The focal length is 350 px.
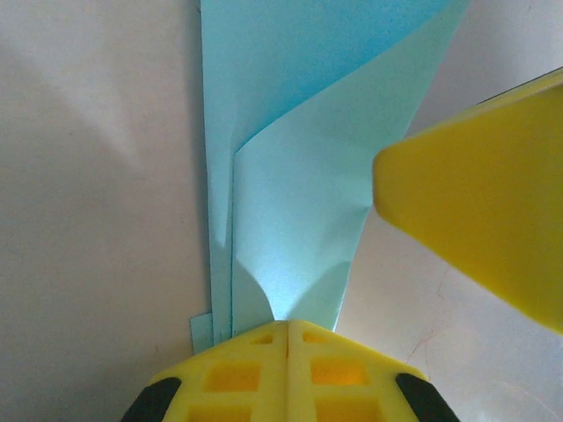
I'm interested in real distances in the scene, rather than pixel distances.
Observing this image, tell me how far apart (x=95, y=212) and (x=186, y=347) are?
0.123ft

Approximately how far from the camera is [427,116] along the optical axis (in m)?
0.127

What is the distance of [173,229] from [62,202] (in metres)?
0.022

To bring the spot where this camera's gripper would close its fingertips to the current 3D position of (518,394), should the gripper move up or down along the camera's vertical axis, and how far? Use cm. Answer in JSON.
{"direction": "down", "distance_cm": 6.6}

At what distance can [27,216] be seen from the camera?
2.48 inches

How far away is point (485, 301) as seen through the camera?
0.525 ft

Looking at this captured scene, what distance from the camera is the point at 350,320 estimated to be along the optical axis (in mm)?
111

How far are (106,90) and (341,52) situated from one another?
0.215 feet

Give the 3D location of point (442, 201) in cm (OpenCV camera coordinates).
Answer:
(2.8, -0.2, 6.1)

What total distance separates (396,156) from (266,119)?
0.036 metres

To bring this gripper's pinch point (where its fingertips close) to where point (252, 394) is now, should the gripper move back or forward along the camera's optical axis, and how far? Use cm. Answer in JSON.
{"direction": "back", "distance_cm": 3.5}

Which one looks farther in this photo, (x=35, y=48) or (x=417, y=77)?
(x=417, y=77)

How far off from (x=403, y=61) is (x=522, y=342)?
6.56 inches

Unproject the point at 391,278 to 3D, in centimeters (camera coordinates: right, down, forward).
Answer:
(3.8, 2.4, 12.1)

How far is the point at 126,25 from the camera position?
70mm

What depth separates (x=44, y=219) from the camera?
0.064 m

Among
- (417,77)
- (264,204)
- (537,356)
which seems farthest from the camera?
(537,356)

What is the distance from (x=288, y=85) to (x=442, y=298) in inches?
4.17

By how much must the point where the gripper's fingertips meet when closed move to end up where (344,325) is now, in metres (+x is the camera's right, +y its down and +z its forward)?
(0.018, 0.002, 0.016)

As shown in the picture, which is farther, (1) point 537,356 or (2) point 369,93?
(1) point 537,356

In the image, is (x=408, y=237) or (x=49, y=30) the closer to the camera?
(x=49, y=30)

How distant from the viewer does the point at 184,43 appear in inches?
3.02

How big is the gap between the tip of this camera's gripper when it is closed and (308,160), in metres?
0.049

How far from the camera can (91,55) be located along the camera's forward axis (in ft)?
0.220

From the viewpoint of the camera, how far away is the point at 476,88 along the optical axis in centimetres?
14.5

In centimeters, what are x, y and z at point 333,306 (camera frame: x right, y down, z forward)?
(1.6, 2.9, 10.6)

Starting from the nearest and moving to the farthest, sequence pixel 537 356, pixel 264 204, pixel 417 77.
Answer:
pixel 264 204 < pixel 417 77 < pixel 537 356
